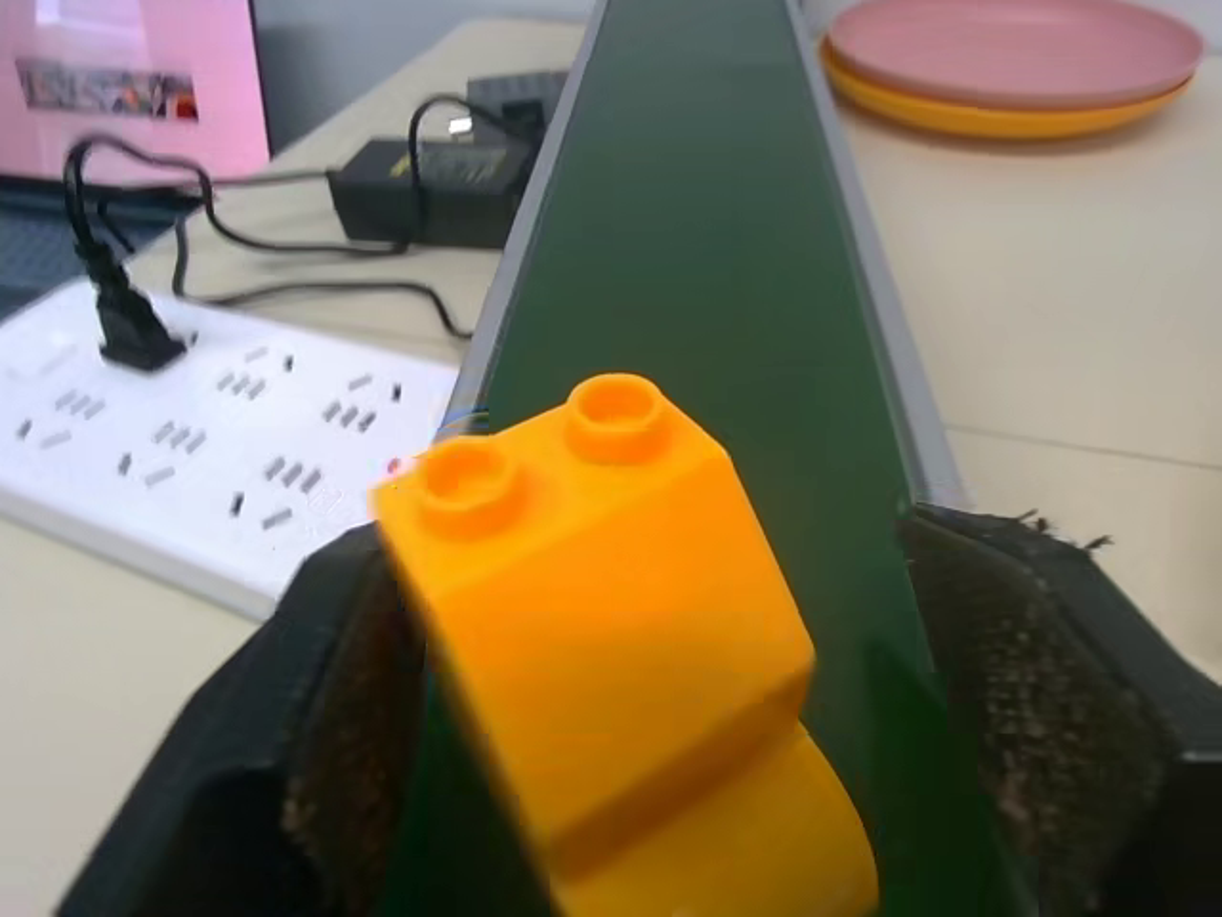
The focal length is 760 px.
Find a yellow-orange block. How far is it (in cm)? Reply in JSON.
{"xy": [583, 553], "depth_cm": 7.6}
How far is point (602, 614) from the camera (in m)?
0.07
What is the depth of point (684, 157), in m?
0.25
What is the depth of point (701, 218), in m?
0.21
